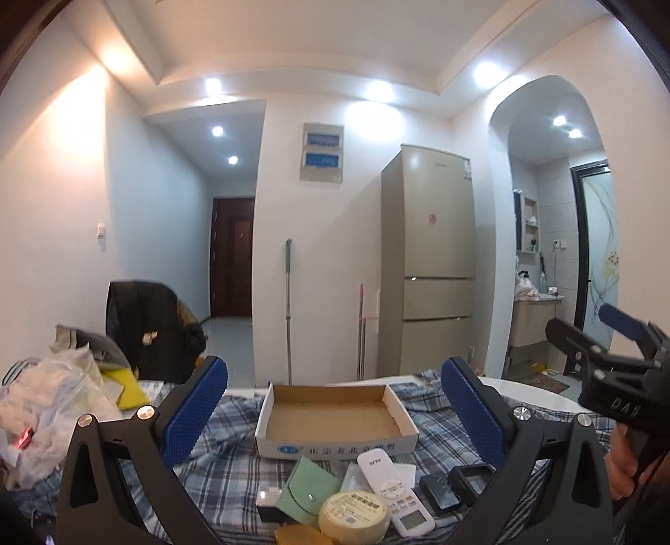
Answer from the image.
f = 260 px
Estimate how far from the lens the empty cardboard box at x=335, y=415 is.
443mm
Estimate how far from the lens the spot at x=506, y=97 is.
1180mm
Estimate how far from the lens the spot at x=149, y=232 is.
2140mm
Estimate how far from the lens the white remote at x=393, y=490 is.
222mm
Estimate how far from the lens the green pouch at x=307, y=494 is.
225mm
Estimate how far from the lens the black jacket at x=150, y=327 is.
1208mm
